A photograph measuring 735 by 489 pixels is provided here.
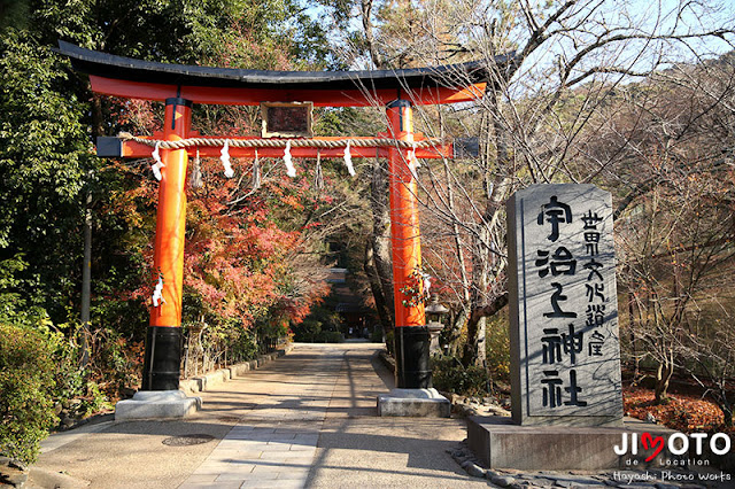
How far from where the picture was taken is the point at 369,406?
8.69 metres

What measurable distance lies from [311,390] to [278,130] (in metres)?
6.12

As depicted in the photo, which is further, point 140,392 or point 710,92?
point 140,392

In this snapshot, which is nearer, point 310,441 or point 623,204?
point 310,441

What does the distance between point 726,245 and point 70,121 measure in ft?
37.9

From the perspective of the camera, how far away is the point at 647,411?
26.5 feet

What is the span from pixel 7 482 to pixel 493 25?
9.14 m

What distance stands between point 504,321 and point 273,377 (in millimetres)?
7010

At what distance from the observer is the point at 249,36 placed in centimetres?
1327

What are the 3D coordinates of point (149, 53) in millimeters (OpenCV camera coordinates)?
(-5025, -4415, 11055)

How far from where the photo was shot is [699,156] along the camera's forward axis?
7039 mm

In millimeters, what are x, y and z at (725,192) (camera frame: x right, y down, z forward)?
(4501, -657, 6023)

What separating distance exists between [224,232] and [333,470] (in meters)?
7.11

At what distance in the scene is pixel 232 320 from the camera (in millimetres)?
12234

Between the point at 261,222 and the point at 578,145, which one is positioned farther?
the point at 261,222

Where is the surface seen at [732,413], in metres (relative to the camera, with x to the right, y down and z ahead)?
(4.69, 2.18, 6.16)

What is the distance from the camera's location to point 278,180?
11.6 meters

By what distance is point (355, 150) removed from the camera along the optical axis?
28.3 ft

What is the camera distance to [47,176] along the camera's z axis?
28.2 feet

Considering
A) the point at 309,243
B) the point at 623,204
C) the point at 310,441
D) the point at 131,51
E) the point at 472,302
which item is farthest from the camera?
the point at 309,243

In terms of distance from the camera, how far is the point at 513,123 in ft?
21.9

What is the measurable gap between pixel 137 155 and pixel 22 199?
102 inches

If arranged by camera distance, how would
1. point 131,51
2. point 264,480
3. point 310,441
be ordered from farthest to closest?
point 131,51
point 310,441
point 264,480
